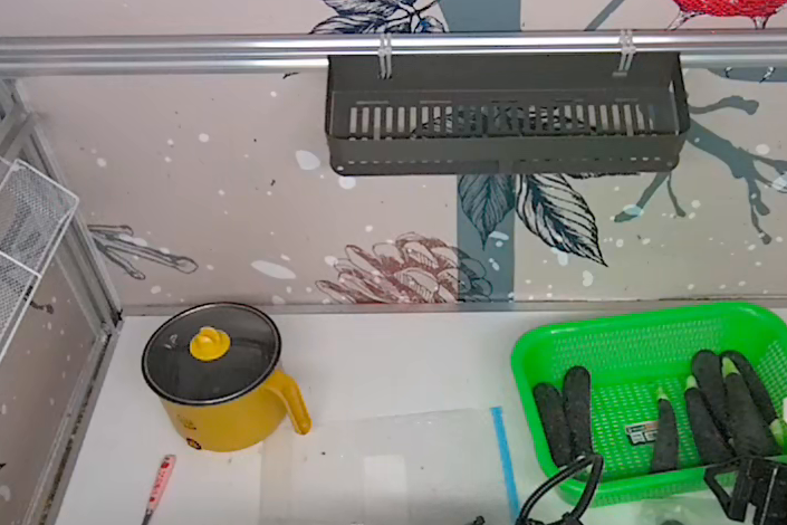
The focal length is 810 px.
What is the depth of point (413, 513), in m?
1.014
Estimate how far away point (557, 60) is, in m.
0.929
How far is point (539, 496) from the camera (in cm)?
83.2
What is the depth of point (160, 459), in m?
1.053
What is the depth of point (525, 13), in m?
0.952
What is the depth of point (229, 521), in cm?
100.2
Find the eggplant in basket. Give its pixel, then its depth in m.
(755, 422), 1.027 m
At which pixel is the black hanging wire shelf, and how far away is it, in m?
(447, 116), 1.083 m
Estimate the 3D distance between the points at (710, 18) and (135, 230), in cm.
82.2
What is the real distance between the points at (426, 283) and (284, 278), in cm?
21.9
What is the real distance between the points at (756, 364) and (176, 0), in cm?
85.8
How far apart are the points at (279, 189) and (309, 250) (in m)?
0.112
